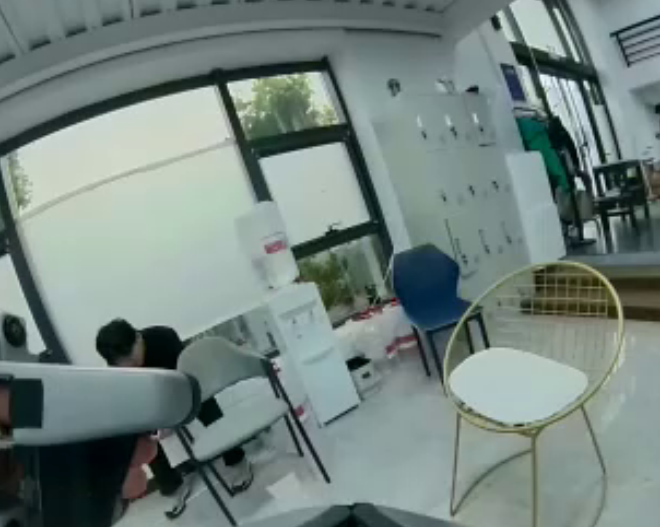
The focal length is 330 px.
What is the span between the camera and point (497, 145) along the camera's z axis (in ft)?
8.082

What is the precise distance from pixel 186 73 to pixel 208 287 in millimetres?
1583

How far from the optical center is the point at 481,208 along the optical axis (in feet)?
7.656

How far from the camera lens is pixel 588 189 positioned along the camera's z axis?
2844 mm

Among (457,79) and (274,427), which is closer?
(274,427)

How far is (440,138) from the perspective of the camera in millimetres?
2241

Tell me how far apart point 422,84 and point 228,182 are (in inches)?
69.53

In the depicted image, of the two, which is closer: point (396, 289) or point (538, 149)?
point (396, 289)

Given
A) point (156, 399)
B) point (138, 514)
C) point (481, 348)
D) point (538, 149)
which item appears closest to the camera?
point (156, 399)

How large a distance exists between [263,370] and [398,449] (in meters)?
0.738

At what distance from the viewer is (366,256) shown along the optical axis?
276.8 cm

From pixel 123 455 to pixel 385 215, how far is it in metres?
2.726

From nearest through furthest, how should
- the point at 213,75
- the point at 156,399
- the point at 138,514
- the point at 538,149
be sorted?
the point at 156,399 < the point at 138,514 < the point at 213,75 < the point at 538,149

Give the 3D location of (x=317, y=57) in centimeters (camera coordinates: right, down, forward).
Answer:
(-11.8, -172.8, 269.7)

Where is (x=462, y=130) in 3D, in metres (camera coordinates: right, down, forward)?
(0.936, -1.007, 2.329)

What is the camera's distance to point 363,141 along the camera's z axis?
2676 millimetres

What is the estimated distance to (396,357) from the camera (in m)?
2.232

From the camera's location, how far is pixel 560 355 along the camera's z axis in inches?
62.21

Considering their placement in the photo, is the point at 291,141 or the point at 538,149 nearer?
the point at 291,141

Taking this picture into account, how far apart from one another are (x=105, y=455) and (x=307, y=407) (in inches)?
72.35

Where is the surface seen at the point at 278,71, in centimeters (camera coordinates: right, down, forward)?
(-41.6, -154.9, 259.7)

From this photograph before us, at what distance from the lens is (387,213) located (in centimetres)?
272.6

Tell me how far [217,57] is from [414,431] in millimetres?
2747
